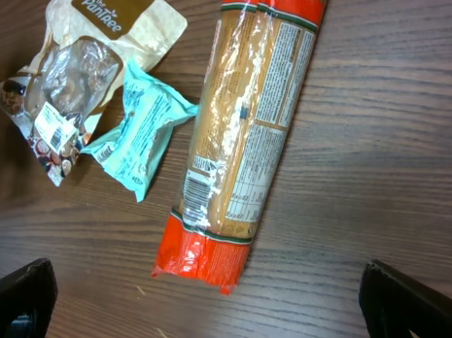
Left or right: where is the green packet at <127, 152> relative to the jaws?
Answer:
left
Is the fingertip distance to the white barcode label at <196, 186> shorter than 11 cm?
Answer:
No.
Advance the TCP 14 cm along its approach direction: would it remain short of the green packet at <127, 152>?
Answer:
Yes.
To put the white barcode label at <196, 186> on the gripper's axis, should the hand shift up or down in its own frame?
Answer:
Down.
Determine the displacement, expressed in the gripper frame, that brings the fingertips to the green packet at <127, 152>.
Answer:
Left: 7.9 cm, down: 5.0 cm, forward: 21.6 cm.
